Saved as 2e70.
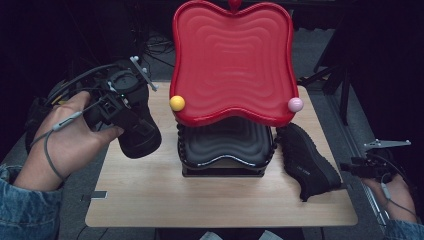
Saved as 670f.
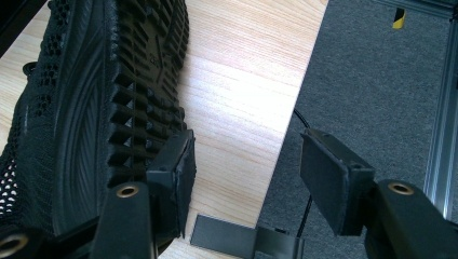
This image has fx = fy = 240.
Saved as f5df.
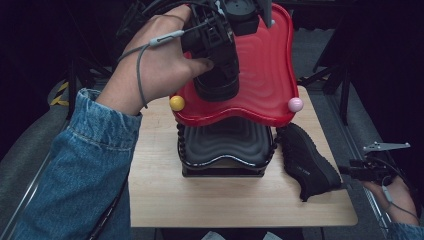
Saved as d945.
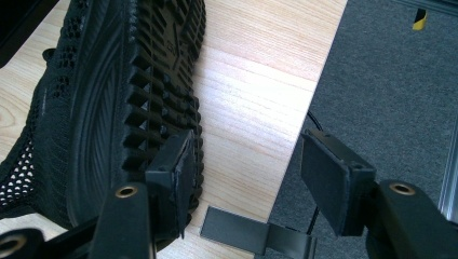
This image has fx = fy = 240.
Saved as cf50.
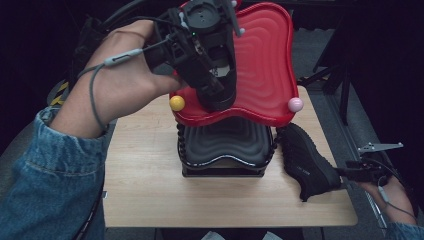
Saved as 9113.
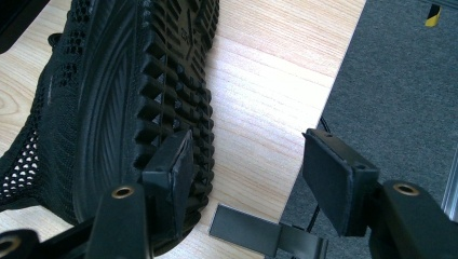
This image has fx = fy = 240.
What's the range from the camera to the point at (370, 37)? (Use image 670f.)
Around 101.7 cm.
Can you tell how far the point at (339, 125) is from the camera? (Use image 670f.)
About 89.5 cm from the camera.
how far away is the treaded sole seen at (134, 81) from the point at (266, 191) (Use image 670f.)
Looks like 12.0 cm.
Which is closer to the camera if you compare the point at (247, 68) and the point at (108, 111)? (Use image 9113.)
That's the point at (108, 111).
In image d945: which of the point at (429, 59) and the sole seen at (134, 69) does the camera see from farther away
The point at (429, 59).
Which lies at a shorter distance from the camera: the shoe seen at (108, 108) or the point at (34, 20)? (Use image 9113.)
It looks like the shoe seen at (108, 108) is nearer.
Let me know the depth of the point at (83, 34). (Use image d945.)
Maybe 11.9 cm.
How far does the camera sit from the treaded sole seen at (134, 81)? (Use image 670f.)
Around 11.8 cm.
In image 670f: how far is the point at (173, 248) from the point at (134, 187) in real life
roughly 11.8 cm
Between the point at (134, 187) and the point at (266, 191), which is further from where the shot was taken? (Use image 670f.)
The point at (266, 191) is the farther one.
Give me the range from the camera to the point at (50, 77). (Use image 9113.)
12.9 cm or so.
